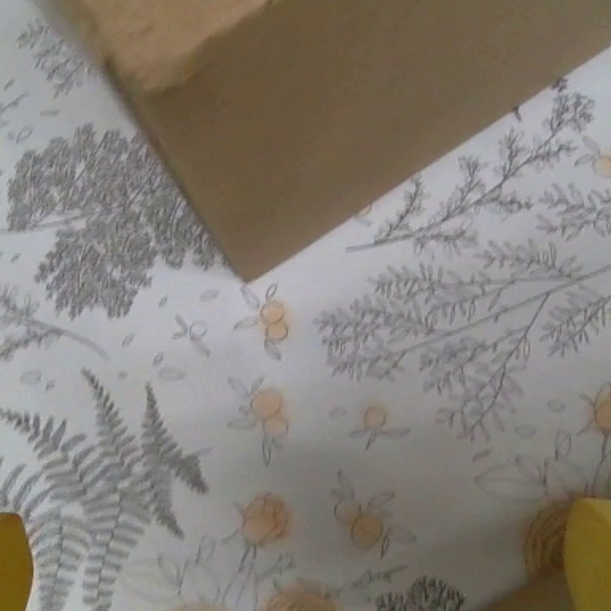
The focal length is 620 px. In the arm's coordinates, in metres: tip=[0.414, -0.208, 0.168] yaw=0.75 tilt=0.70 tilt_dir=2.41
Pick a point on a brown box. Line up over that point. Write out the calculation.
Brown box: at (298, 67)
Spot straight below the gripper: (318, 495)
Error right in the picture: about 0.002 m
Error up in the picture: about 0.090 m
Picture right, in the arm's axes = (cos(yaw), sin(yaw)) = (cos(0.75), sin(0.75)) = (0.732, 0.682)
Picture up, in the arm's axes = (-sin(yaw), cos(yaw)) = (-0.682, 0.732)
Move = error right * picture right + error up * picture up = 0.002 * (0.732, 0.682) + 0.090 * (-0.682, 0.732) = (-0.060, 0.067) m
New position = tip + move = (0.414, -0.208) + (-0.060, 0.067) = (0.354, -0.141) m
Distance to move = sqrt((-0.060)^2 + 0.067^2) = 0.090 m
Lined up before the move (within 0.02 m)? 0.090 >= 0.02, so no
